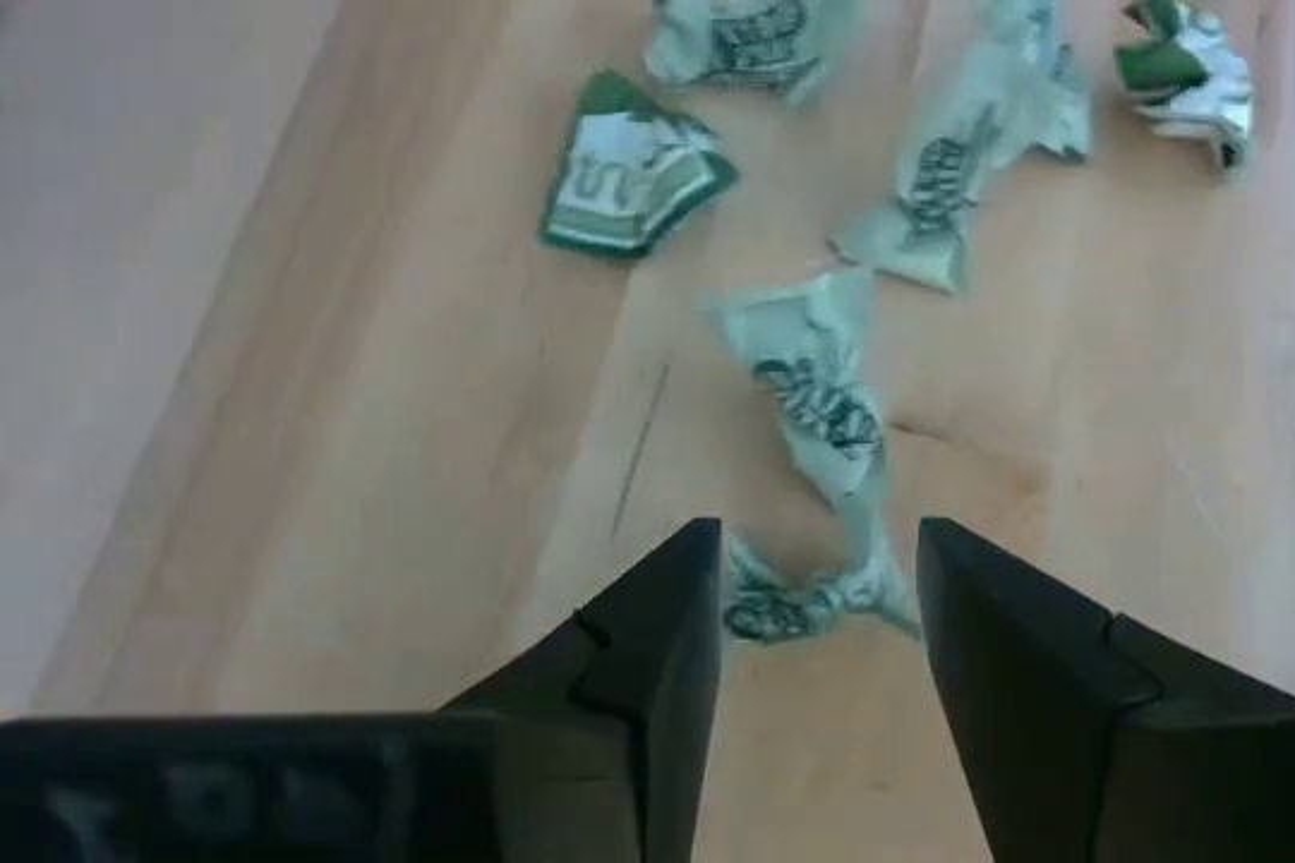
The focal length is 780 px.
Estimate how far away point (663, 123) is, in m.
0.147
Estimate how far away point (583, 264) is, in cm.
15.3
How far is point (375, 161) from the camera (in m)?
0.154
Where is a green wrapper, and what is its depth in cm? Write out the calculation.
Position in the image: (648, 169)
Endpoints: (619, 257), (666, 111)
Size in pixels = √((666 - 619)² + (257 - 111)²) = 153 px
True size ≈ 2.9 cm
Distance = focal length × true size / size in pixels = 780 × 2.9 / 153 = 14.8 cm
